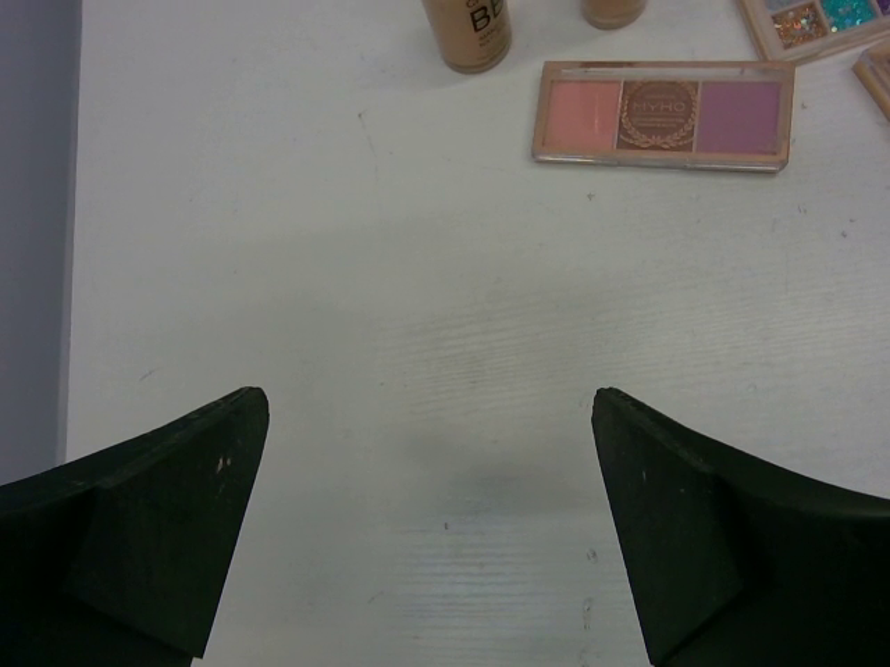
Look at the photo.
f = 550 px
Query: In a mirrored copy of the camera image, which side of the three-shade palette at x=664, y=114 would the glitter palette at x=821, y=22 appear on: left or right?
Result: left
Query: Packing a shelf left to right in the order shown in the photo, does the three-shade palette at x=664, y=114 go in after or before the glitter palette at x=821, y=22?
Result: before
